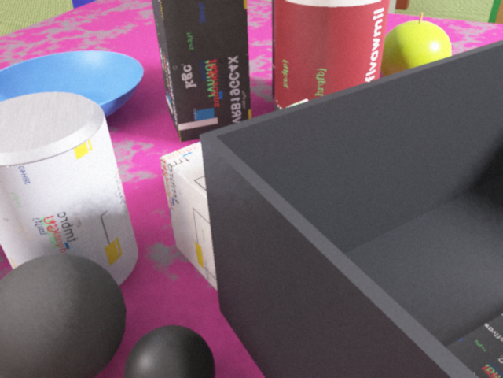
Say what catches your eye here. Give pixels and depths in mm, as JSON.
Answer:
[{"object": "can", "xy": [62, 183], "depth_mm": 225}]

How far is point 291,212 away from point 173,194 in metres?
0.137

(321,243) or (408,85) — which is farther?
(408,85)

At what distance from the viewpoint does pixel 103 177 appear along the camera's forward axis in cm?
24.5

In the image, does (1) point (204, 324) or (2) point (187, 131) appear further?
(2) point (187, 131)

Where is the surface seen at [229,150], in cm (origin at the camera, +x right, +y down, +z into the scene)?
(-0.9, -1.6, 18.8)

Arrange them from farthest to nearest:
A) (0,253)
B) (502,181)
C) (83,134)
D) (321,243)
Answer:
(502,181) → (0,253) → (83,134) → (321,243)

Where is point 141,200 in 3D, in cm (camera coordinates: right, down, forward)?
(-8.6, 0.9, 35.9)

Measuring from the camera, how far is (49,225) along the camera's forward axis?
0.234 meters

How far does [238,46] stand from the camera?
39.2 cm

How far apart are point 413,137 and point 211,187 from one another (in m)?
0.136

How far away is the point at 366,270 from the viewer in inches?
11.36

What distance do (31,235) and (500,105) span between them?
11.94 inches

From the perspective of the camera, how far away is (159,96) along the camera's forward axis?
1.672 ft

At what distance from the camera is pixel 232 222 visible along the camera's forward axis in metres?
0.200

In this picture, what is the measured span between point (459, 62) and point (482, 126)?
69 millimetres

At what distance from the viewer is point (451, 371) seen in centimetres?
10.7

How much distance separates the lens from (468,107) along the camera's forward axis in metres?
0.289
